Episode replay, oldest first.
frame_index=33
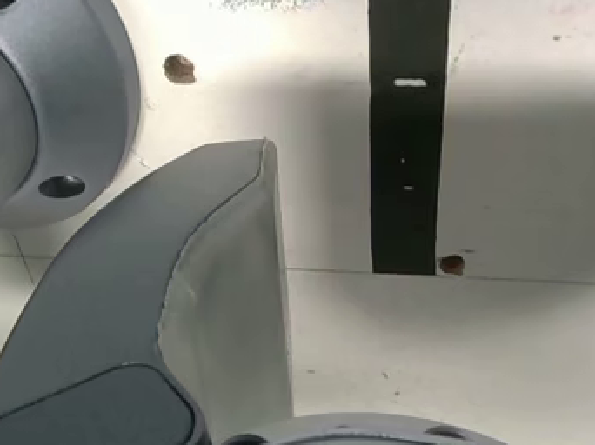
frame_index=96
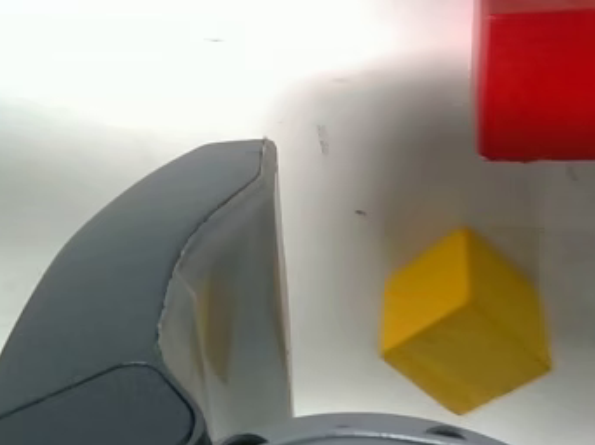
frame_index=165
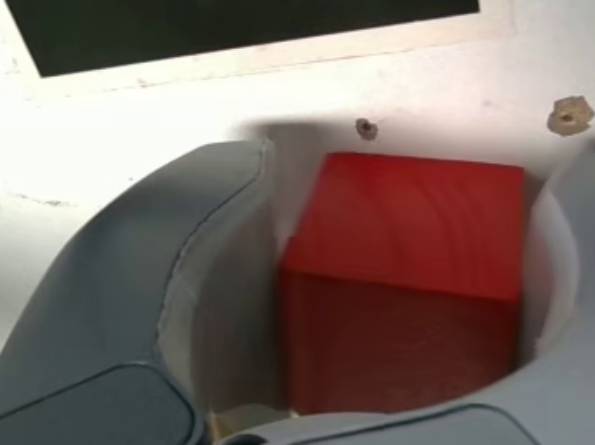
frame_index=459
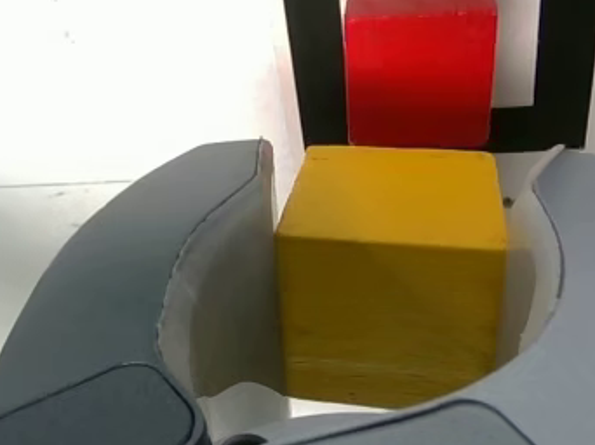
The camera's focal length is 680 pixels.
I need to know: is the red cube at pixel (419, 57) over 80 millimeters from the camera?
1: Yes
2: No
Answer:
1
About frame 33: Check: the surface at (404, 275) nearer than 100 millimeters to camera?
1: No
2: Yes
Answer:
1
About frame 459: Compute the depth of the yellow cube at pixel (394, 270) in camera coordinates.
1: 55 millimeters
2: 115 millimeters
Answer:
2
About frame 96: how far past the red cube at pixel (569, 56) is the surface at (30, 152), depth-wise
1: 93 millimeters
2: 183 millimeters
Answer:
1
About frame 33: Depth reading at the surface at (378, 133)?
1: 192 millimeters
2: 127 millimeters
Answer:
1
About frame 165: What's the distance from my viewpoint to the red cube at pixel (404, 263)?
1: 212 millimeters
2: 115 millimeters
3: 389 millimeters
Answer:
2
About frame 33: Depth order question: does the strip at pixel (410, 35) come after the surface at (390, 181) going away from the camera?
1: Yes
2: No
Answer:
2
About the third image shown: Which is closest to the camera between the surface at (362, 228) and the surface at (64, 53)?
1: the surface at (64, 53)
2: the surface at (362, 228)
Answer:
2
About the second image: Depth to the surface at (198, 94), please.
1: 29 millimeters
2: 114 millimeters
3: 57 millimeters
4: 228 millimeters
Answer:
4
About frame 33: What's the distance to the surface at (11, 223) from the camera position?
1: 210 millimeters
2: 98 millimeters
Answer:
1
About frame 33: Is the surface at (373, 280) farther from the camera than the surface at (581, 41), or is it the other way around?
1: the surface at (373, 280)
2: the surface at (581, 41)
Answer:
1
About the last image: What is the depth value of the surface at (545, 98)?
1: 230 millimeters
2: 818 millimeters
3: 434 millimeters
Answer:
1
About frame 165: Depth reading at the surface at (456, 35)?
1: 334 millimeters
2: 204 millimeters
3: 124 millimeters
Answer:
3
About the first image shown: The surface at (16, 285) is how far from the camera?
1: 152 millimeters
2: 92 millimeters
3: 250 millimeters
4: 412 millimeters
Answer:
3
